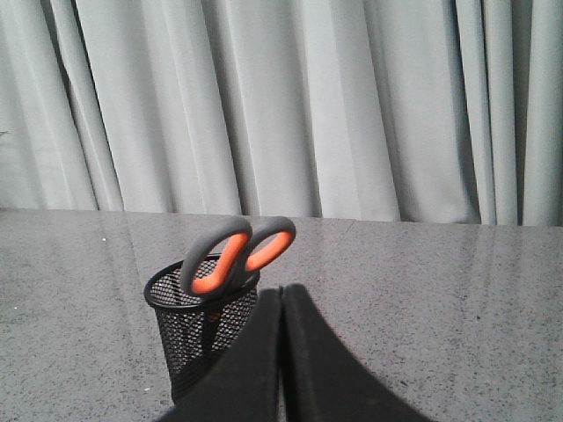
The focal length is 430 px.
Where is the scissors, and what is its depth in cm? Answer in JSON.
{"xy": [239, 263], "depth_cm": 28.2}
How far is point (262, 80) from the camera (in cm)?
69.0
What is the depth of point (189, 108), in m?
0.74
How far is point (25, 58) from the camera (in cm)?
84.4
